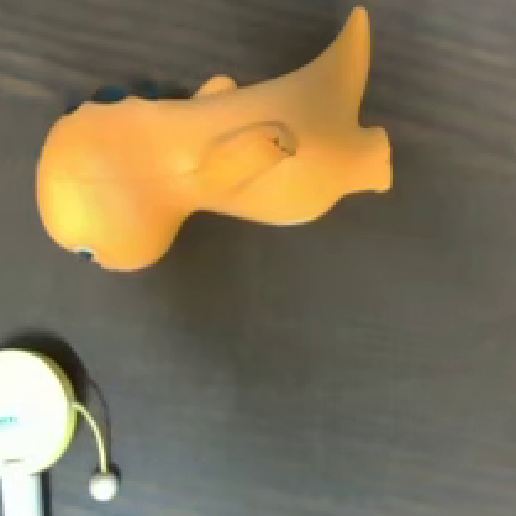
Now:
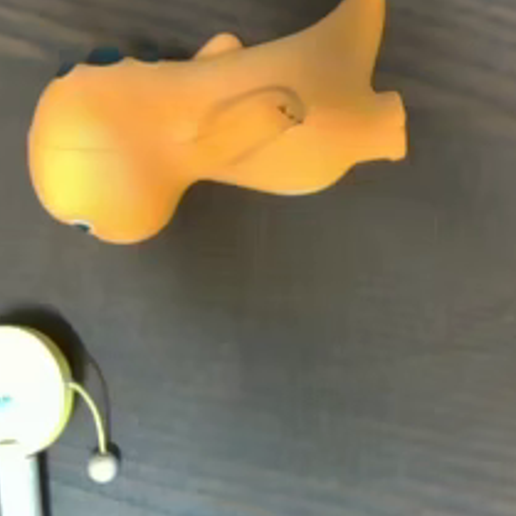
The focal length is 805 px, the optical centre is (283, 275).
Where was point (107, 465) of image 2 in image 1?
[107, 484]
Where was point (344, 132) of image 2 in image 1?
[333, 165]
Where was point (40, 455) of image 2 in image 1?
[43, 474]
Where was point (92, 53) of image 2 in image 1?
[98, 91]
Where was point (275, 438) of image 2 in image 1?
[269, 458]
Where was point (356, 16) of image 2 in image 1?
[344, 58]
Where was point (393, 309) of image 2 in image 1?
[382, 334]
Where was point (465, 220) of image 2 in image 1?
[449, 250]
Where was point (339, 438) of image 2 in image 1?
[331, 458]
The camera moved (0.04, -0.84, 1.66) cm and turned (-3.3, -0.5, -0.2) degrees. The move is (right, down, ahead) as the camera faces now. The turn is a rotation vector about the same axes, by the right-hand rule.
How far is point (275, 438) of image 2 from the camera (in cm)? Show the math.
In image 1: (269, 458)
Lens distortion: small
With the camera's turn undone = (269, 458) rotated by (3.3, 0.5, 0.2) degrees = (276, 410)
Parallax in y = 410 − 438 = -28 px
Pixels from centre = 410 − 275 = 135 px
Depth = (focal length × move down − pixels from centre × move ahead) ÷ parallax = (805 × (-0.84) − 135 × 1.66) ÷ (-28) = (-676.2 − 224.1) ÷ (-28) = -900.3 ÷ (-28) = 32.2 cm
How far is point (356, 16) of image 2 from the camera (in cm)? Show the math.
In image 1: (344, 58)
Lens distortion: small
With the camera's turn undone = (344, 58) rotated by (3.3, 0.5, 0.2) degrees = (353, 7)
Parallax in y = 7 − 16 = -9 px, too small to triangulate
Depth ≈ 29.7 cm
